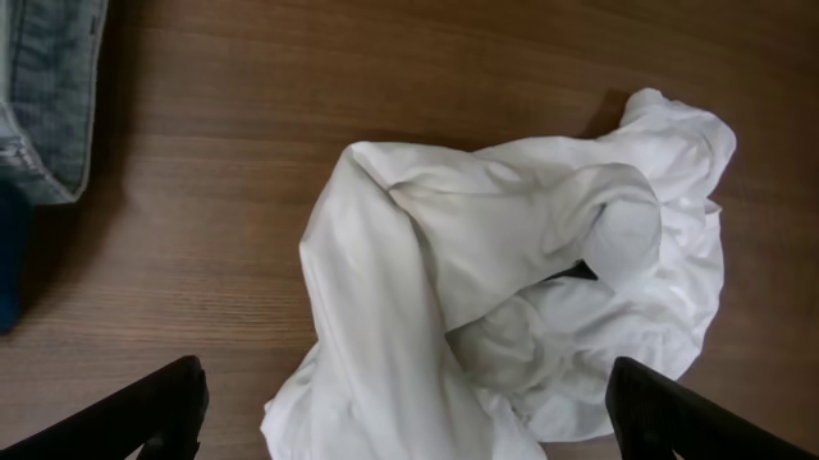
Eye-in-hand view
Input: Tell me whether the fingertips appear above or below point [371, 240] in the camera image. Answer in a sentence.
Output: The fingertips appear below point [371, 240] in the camera image.
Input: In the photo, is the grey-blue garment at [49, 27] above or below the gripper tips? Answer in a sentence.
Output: In the photo, the grey-blue garment at [49, 27] is above the gripper tips.
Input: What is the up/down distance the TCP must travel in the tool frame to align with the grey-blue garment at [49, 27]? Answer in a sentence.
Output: Nudge it 7.3 centimetres up.
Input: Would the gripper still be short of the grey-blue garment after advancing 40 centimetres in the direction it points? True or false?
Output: false
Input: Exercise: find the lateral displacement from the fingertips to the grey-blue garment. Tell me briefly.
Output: Looks like 20.0 centimetres left.
